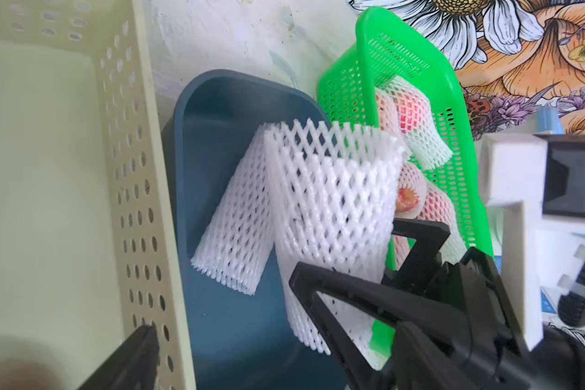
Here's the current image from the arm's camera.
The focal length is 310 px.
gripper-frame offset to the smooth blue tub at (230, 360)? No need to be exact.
4 centimetres left, 16 centimetres down and 10 centimetres forward
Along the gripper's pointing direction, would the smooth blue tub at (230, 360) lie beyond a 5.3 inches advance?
no
